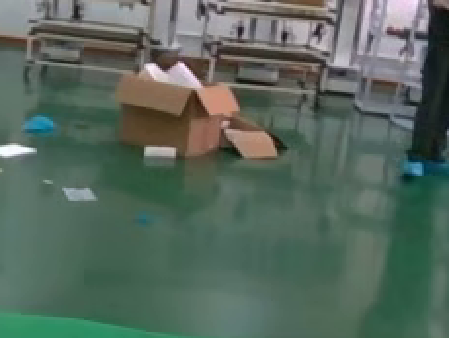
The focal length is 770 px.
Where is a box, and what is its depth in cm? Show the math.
Location: (161, 114)
Edges: (121, 111), (219, 123)
Size in the image = √((219 − 121)² + (123 − 111)²) = 99 px
Physical size ≈ 57.3 cm
Depth = focal length × physical size ÷ size in the image = 770 × 57.3 ÷ 99 = 445.7 cm
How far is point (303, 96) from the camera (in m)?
6.138
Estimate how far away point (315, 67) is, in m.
6.017
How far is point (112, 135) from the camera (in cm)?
474.6
